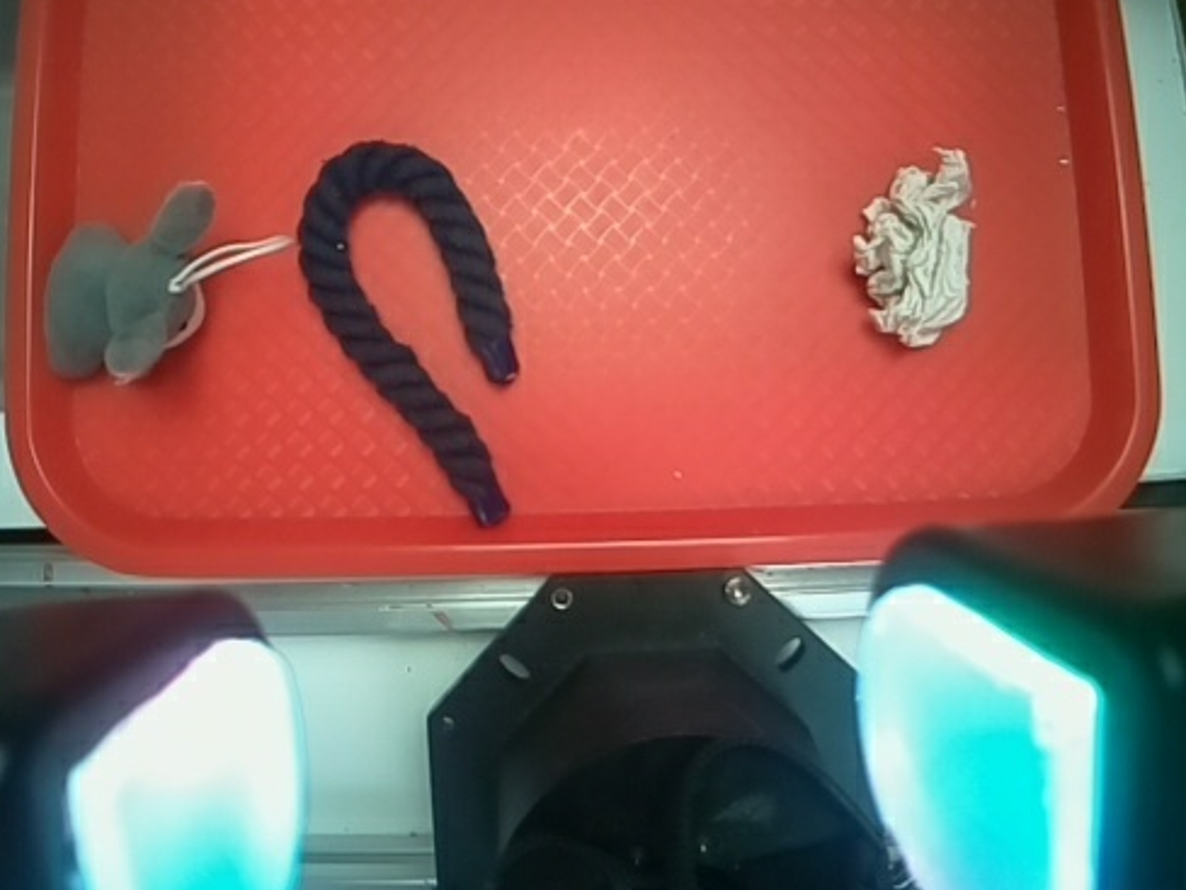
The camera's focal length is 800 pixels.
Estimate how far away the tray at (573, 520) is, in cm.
28.9
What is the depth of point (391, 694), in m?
0.280
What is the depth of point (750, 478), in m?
0.283
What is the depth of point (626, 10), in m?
0.292
